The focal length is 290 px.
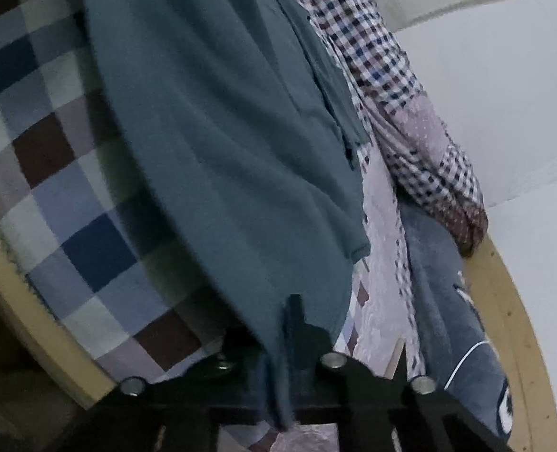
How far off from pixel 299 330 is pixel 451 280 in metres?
0.76

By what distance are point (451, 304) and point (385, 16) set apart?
4.348ft

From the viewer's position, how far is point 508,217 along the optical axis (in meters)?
1.19

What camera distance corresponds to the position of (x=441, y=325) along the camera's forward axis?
1.773ft

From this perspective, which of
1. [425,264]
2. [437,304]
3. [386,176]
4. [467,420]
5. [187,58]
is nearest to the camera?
[467,420]

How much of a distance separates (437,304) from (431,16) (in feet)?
4.41

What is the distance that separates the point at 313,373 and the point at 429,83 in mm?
1545

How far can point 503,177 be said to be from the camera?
1.27m

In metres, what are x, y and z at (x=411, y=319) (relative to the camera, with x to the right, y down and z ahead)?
(0.286, 0.201, 0.561)

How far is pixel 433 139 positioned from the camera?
0.92 m

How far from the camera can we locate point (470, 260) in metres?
1.05

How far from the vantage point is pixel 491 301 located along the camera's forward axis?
82.5 cm

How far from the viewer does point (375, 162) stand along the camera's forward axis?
76.6cm

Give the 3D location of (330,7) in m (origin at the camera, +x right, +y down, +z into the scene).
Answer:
(0.175, -0.735, 0.770)

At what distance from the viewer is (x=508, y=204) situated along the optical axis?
126.5cm

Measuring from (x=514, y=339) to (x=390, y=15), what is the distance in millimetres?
1475

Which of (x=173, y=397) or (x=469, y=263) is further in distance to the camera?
(x=469, y=263)

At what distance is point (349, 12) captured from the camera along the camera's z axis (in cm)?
77.0

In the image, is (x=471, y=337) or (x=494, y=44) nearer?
(x=471, y=337)

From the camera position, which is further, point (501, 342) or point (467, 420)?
point (501, 342)

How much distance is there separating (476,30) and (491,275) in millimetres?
1193

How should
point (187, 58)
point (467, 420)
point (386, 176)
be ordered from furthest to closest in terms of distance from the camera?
point (386, 176) → point (187, 58) → point (467, 420)

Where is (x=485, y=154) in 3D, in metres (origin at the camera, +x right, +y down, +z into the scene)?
(1.119, -0.387, 1.254)
